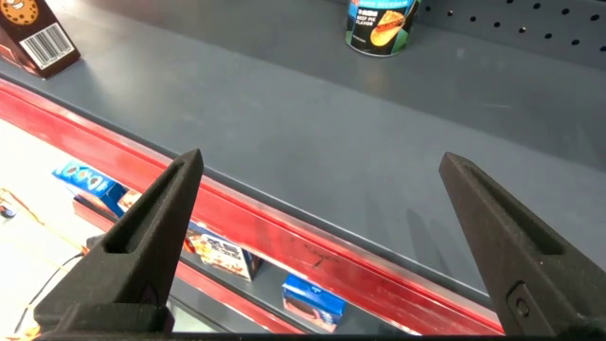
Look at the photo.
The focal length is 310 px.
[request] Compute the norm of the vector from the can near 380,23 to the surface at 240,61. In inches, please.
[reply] 6.0 inches
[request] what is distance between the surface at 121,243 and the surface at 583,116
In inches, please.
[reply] 15.8 inches
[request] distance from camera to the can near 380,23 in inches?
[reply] 12.4 inches
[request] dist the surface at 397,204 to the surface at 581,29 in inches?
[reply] 12.3 inches
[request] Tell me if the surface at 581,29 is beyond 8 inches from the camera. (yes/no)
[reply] yes
